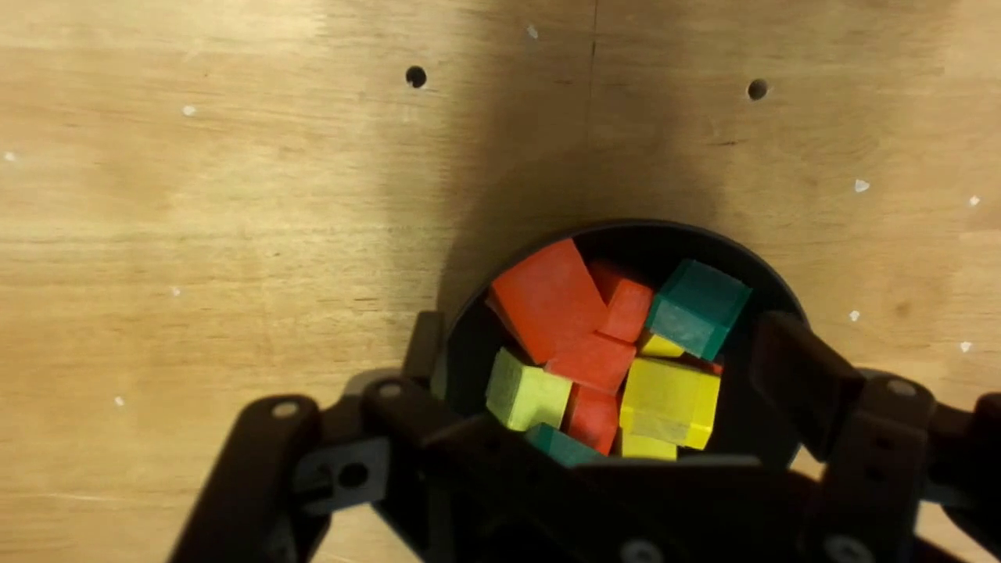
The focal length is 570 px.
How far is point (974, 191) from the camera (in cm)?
29.6
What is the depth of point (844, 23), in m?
0.264
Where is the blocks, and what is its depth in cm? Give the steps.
Pixel: (669, 399)
Endpoints: (623, 396), (715, 410)
Size in the image = sqrt((715 - 623)^2 + (410 - 396)^2) = 93 px
Physical size ≈ 4.2 cm
Distance = focal length * physical size / size in the image = 570 * 4.2 / 93 = 25.7 cm
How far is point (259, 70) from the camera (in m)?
0.255
